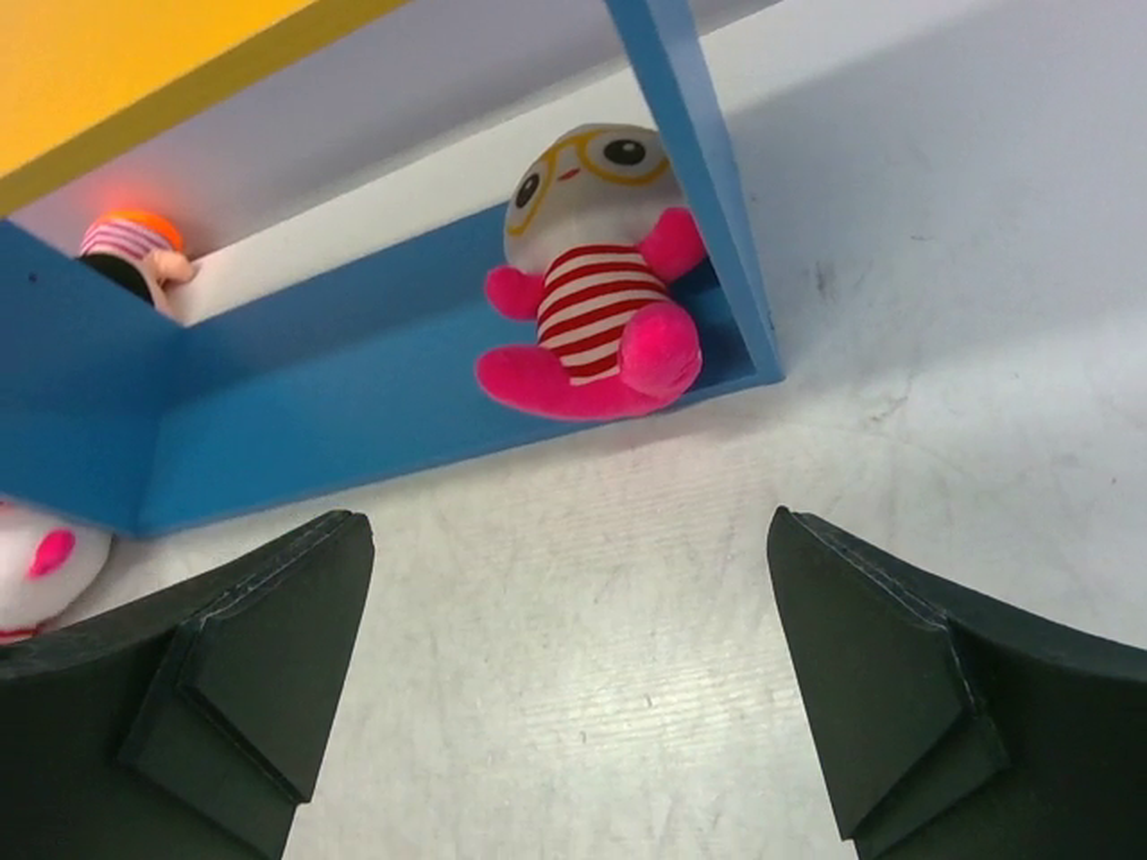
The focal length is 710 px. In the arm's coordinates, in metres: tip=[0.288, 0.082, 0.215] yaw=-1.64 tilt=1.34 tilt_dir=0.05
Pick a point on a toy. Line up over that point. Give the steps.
Toy: at (603, 233)
Where the gripper would land: (768, 651)
Offset right in the image ≈ -0.045 m
Offset up in the image ≈ 0.204 m
Image right, in the arm's axes = (cos(yaw), sin(yaw)) = (cos(-1.64), sin(-1.64)) = (-0.069, -0.998)
Image up, in the arm's axes = (-sin(yaw), cos(yaw)) = (0.998, -0.069)
Move = offset right × image right + offset up × image up = -0.045 × (-0.069, -0.998) + 0.204 × (0.998, -0.069) = (0.207, 0.031) m
Goal = tip + move = (0.288, 0.082) + (0.207, 0.031) = (0.495, 0.113) m
Distance to move = √(0.207² + 0.031²) = 0.209 m
Lined up to begin with (within 0.02 m)? 0.209 ≥ 0.02, so no
